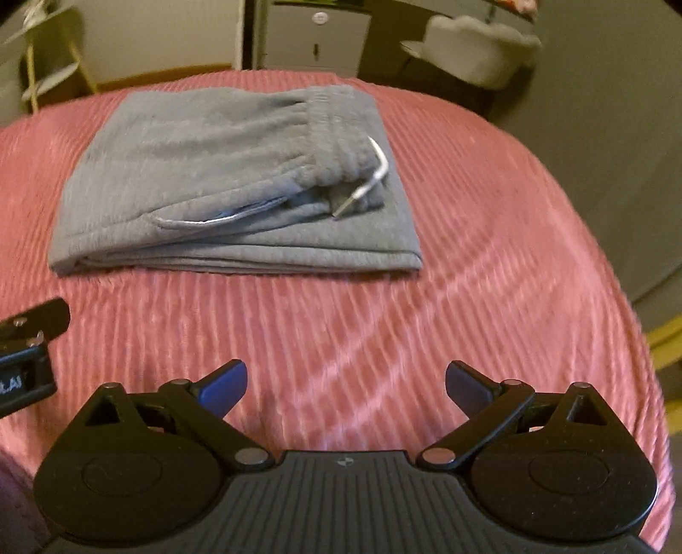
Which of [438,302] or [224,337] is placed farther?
[438,302]

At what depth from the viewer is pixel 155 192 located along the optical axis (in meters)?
0.190

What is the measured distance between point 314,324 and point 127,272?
157mm

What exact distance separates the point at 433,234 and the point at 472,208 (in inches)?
3.04

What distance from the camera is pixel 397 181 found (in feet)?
0.895

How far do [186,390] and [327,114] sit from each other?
0.245m

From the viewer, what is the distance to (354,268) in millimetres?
240

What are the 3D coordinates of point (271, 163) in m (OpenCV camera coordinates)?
(-0.054, -0.093, 0.218)

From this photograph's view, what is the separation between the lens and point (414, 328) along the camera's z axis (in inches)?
9.28

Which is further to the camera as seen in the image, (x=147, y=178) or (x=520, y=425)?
(x=147, y=178)

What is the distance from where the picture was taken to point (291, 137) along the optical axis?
245 mm

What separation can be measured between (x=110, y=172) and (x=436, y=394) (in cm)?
33.3

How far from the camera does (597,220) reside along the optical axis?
830 mm

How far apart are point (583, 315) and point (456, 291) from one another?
0.178 m

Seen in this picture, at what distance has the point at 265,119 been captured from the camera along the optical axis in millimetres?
252

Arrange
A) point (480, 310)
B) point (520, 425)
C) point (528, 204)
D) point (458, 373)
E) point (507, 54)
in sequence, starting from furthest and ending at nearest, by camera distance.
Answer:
point (507, 54) → point (528, 204) → point (480, 310) → point (458, 373) → point (520, 425)

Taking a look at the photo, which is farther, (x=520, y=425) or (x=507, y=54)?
(x=507, y=54)

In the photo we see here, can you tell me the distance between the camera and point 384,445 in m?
0.188

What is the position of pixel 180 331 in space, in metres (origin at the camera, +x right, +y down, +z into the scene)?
(-0.115, 0.030, 0.199)

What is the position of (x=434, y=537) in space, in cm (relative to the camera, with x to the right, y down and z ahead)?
(1.4, 3.8, 3.6)

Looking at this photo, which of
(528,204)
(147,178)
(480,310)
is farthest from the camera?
(528,204)

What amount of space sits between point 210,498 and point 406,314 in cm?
21.3

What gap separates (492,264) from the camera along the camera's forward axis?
0.938 feet
